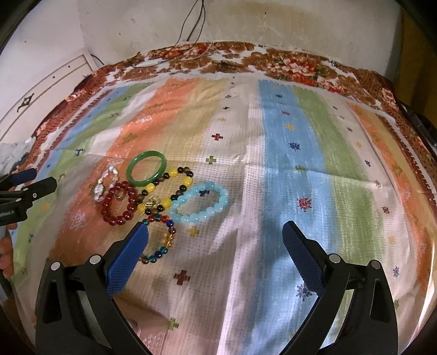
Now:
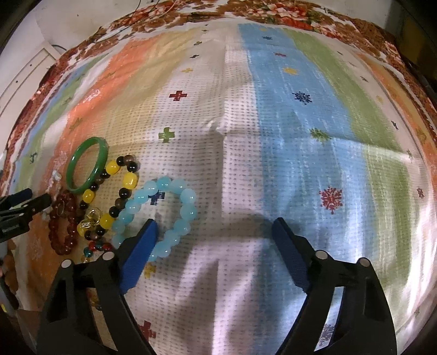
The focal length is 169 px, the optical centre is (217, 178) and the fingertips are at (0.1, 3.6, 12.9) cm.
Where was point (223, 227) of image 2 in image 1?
[242, 211]
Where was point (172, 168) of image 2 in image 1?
[214, 178]
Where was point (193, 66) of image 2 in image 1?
[226, 116]
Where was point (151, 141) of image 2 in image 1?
[200, 162]
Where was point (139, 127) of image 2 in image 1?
[192, 152]
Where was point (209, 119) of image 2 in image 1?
[237, 154]
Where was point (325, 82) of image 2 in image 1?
[314, 134]
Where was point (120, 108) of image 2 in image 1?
[174, 136]
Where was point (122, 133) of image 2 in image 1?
[179, 153]
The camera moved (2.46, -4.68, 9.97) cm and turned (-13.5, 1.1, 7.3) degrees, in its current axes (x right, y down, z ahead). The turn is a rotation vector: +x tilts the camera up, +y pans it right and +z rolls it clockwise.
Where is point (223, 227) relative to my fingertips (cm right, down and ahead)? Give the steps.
In image 1: (242, 211)
Lens distortion: small
Without the rotation = (242, 211) rotated by (13.5, -1.1, -7.3) degrees = (240, 168)
Disparity in y = 168 - 227 = -59 px
Pixels from centre = 168 - 178 = -10 px
Depth = (focal length · move down - pixels from centre · move ahead) / disparity = (169 · (-4.68) - (-10) · 9.97) / (-59) = (-790.92 - (-99.7)) / (-59) = -691.22 / (-59) = 11.7 cm
Right of the camera = (x - centre x) · depth / focal length = (223 - 217) · 11.7 / 169 = 0.4 cm
Down from the camera = (y - centre y) · depth / focal length = (227 - 178) · 11.7 / 169 = 3.4 cm
From the fingertips = (right, down, depth) - fingertips = (0.4, 3.4, 11.7) - (0.1, 3.6, 12.9) = (0.3, -0.2, -1.2) cm
If I closed now, would that point be between the fingertips? yes
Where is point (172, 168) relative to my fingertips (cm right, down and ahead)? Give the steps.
In image 1: (214, 178)
Lens distortion: small
Without the rotation = (214, 178) rotated by (13.5, -1.1, -7.3) degrees = (208, 138)
Disparity in x = 208 - 172 = 36 px
Pixels from centre = 208 - 217 = -9 px
Depth = (focal length · move right - pixels from centre · move ahead) / disparity = (169 · 2.46 - (-9) · 9.97) / 36 = (415.74 - (-89.73)) / 36 = 505.47 / 36 = 14.0 cm
Right of the camera ≈ -3.9 cm
Down from the camera ≈ -0.9 cm
From the fingertips = (right, down, depth) - fingertips = (-3.9, -0.9, 14.0) - (0.1, 3.6, 12.9) = (-4.0, -4.5, 1.1) cm
If I closed now, would that point be between the fingertips? no
